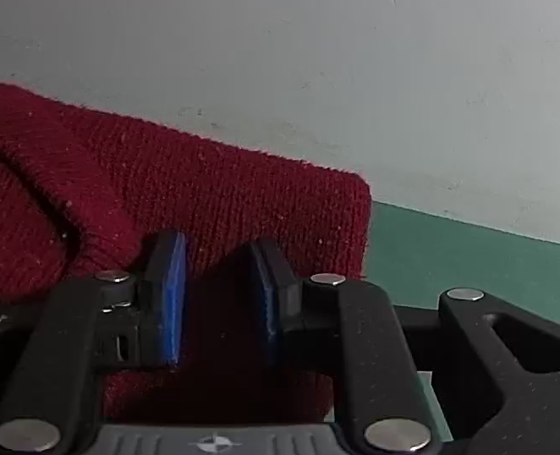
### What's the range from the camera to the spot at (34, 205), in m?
0.132 metres

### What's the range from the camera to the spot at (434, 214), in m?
0.288 metres

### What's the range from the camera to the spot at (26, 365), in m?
0.072 metres

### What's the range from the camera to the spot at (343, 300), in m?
0.098 metres

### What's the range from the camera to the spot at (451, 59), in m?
0.250 metres

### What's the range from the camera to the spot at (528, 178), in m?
0.281 metres

